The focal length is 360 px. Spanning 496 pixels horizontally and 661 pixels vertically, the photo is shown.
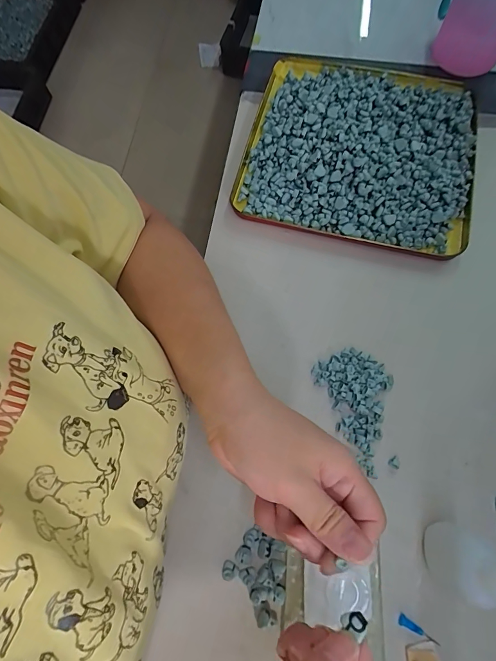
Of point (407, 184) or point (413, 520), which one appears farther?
point (407, 184)

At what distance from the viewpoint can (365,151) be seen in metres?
0.368

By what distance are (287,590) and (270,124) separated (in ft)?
1.478

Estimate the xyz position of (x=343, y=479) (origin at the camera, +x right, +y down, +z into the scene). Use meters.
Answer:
(0.055, 0.086, 0.210)

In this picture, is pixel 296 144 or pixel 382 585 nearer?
pixel 382 585

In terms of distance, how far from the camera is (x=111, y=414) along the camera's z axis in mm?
206

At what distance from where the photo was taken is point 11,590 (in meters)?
0.154

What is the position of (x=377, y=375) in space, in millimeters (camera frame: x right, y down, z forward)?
(112, 39, 316)

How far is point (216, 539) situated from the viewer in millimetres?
284

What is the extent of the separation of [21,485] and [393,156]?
0.410 meters

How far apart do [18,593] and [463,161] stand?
49.7 centimetres

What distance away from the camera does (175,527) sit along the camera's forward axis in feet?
0.950

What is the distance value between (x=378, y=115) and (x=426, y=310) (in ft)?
0.713

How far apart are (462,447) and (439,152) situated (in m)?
0.295

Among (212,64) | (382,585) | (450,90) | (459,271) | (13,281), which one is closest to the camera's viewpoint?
(13,281)

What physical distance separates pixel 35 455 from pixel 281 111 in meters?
0.423

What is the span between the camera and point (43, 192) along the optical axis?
0.222 meters

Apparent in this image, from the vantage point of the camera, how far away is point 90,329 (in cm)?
21.1

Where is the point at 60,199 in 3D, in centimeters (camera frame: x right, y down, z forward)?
(-12.1, -8.4, 23.4)

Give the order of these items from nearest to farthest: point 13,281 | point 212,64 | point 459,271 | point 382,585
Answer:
1. point 13,281
2. point 382,585
3. point 459,271
4. point 212,64

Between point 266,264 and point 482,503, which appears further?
point 266,264

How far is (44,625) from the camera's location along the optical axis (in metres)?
0.162

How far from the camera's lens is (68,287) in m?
0.212
